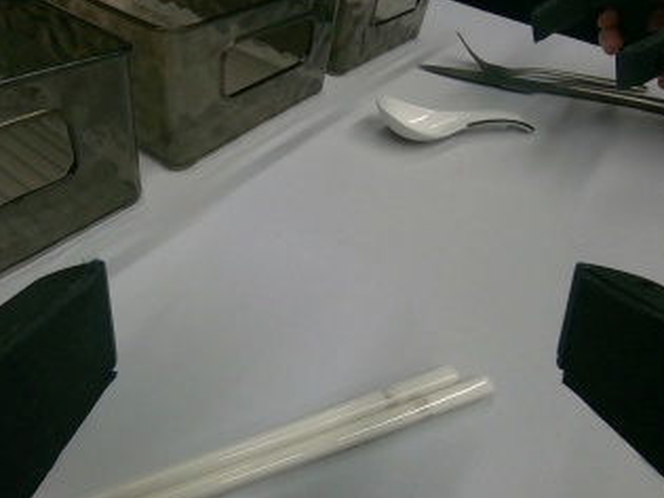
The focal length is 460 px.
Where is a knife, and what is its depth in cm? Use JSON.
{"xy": [513, 83], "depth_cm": 38.7}
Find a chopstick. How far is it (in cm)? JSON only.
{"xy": [365, 418], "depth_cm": 17.0}
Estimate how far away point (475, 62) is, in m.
0.421
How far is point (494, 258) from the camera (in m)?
0.240
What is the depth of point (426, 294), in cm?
21.6
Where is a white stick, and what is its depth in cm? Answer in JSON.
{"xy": [435, 378], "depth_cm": 18.4}
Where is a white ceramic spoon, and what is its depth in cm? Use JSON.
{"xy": [424, 125], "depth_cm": 29.9}
